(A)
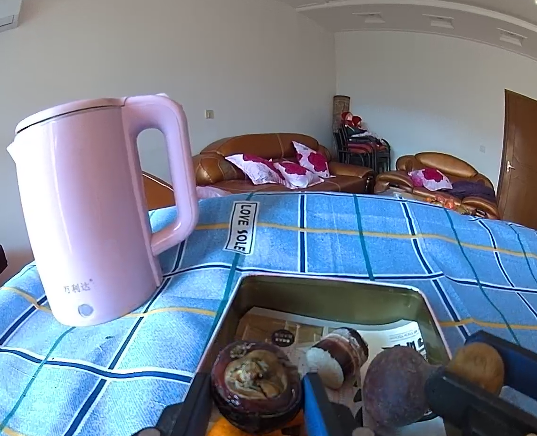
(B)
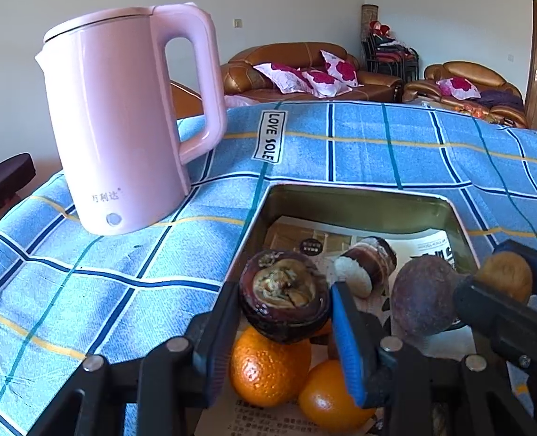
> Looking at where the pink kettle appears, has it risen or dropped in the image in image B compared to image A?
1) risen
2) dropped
1)
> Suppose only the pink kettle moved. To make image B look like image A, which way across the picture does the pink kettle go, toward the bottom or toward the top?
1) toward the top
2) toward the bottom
2)
